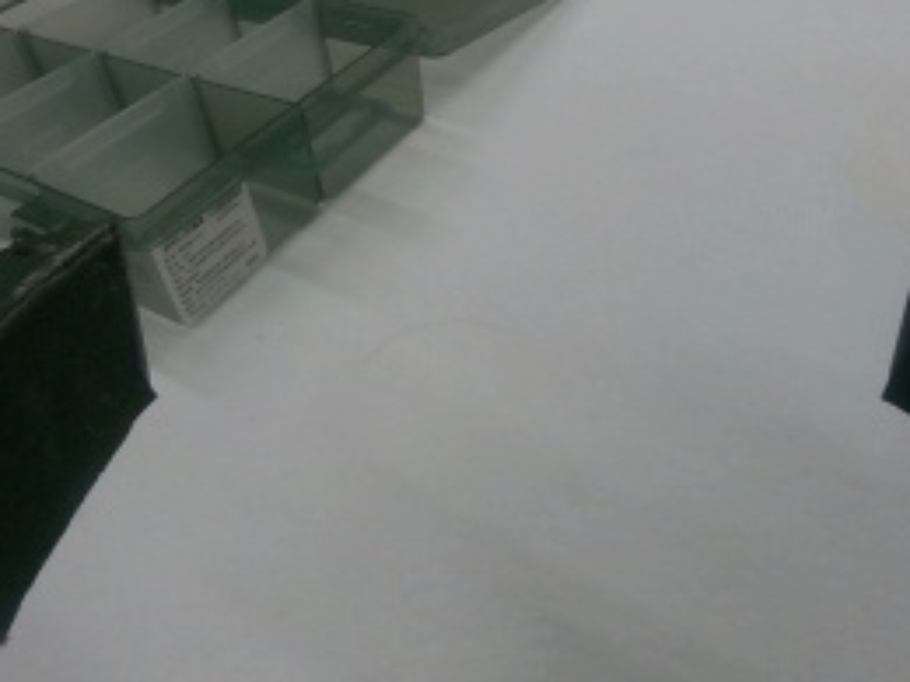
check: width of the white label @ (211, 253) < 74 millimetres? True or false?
True
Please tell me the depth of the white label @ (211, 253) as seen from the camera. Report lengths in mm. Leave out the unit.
219
